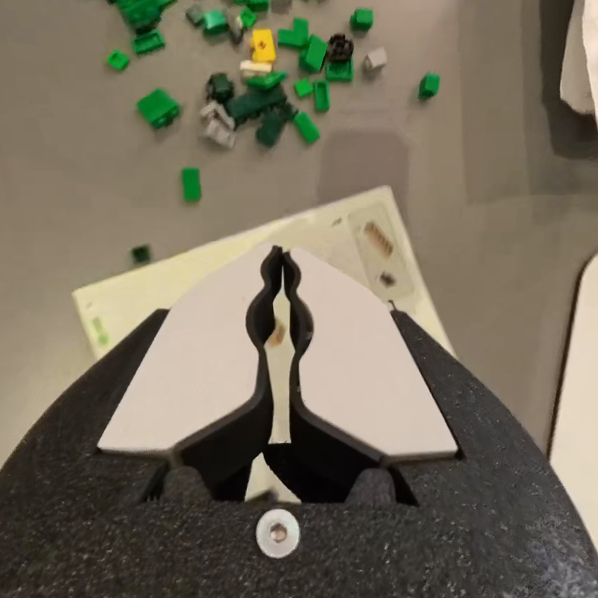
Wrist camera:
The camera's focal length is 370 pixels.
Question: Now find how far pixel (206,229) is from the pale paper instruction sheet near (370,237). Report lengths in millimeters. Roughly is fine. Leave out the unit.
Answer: 91

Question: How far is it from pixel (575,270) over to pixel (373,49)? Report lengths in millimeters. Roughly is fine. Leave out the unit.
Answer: 183

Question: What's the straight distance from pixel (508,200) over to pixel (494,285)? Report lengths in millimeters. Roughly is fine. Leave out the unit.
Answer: 53

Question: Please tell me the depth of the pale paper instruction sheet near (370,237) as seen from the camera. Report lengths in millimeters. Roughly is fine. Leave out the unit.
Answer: 210

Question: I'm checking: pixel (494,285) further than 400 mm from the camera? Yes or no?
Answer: No.

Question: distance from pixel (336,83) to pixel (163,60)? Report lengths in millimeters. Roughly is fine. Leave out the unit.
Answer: 94

